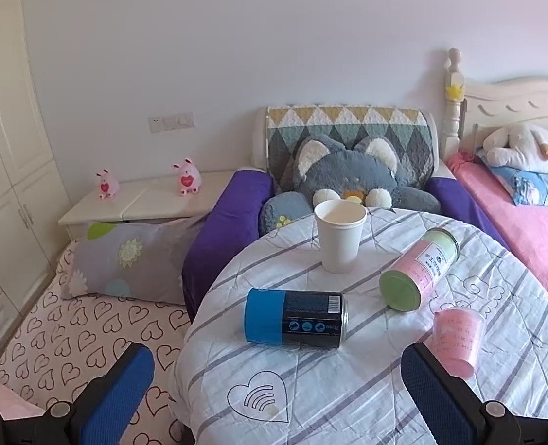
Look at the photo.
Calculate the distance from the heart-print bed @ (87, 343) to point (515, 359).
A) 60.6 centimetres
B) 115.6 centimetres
B) 115.6 centimetres
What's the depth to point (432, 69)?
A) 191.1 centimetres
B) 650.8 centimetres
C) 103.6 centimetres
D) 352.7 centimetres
C) 103.6 centimetres
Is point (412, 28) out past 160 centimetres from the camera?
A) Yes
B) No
B) No
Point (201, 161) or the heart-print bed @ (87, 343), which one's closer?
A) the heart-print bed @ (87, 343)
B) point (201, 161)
A) the heart-print bed @ (87, 343)
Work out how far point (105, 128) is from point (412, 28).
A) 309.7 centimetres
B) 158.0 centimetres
B) 158.0 centimetres
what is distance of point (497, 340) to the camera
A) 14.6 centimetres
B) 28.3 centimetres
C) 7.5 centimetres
B) 28.3 centimetres
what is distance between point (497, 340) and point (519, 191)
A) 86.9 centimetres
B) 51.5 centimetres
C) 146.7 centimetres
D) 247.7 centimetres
A) 86.9 centimetres
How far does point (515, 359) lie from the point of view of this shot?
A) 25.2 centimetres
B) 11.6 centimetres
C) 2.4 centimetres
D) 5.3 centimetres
A) 25.2 centimetres
